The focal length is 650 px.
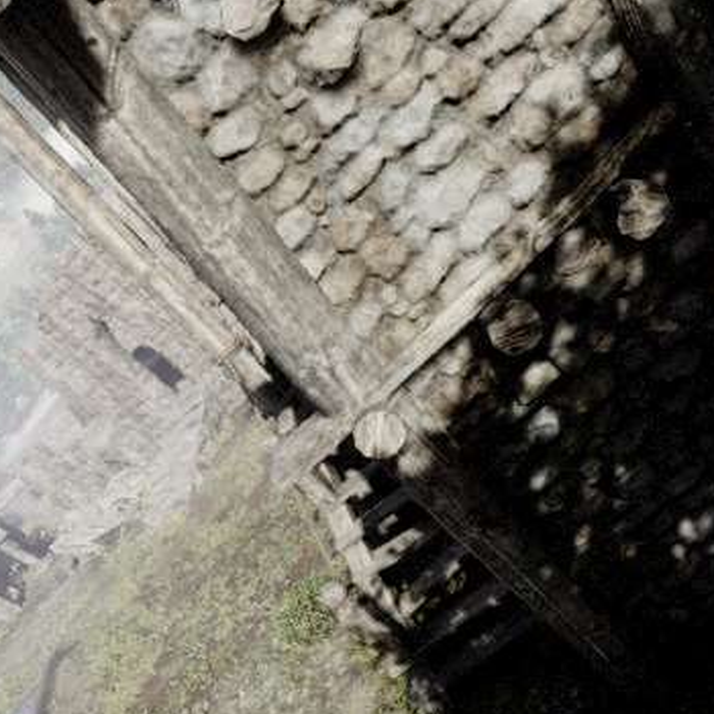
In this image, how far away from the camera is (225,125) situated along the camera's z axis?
3.80m

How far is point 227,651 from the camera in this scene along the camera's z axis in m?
11.5

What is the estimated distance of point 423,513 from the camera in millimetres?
10228

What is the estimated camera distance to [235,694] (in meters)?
10.3

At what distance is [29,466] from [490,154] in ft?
100

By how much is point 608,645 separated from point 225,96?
4.46m

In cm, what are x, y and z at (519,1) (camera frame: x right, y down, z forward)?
(88, -184, 363)

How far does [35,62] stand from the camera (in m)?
3.59

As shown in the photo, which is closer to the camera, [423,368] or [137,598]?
[423,368]

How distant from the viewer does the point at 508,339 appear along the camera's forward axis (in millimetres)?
3714

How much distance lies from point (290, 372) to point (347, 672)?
244 inches

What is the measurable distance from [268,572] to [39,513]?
3518cm

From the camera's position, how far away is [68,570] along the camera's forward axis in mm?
24739

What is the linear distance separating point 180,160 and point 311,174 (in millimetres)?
667

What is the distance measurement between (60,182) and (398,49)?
620 cm

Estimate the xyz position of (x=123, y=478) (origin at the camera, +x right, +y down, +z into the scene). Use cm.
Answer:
(-948, 519, 2814)

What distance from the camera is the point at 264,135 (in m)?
3.80

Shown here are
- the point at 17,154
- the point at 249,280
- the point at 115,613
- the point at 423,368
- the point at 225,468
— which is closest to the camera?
the point at 249,280

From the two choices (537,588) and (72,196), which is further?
(72,196)

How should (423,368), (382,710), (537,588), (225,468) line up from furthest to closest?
(225,468), (382,710), (537,588), (423,368)

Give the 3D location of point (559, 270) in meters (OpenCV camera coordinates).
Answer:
(1.23, -0.51, 3.91)

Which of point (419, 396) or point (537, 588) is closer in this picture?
point (419, 396)

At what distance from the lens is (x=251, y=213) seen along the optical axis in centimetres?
383
